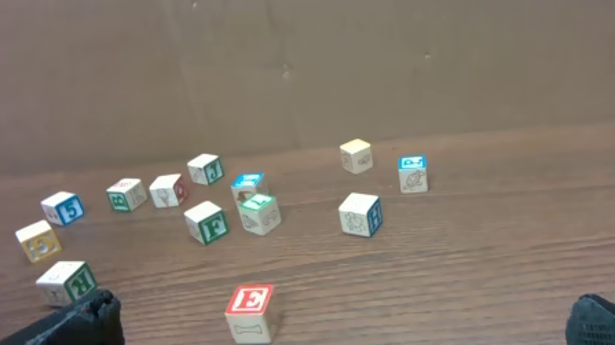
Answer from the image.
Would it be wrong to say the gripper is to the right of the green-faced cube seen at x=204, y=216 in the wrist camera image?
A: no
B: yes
A: no
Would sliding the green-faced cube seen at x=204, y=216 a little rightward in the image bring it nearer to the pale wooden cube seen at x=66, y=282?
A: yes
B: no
B: no
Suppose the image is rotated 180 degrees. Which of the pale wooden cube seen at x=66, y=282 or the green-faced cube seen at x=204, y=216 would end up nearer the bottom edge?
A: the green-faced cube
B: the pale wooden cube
A: the green-faced cube
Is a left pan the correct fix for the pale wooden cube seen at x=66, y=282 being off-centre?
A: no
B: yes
B: yes
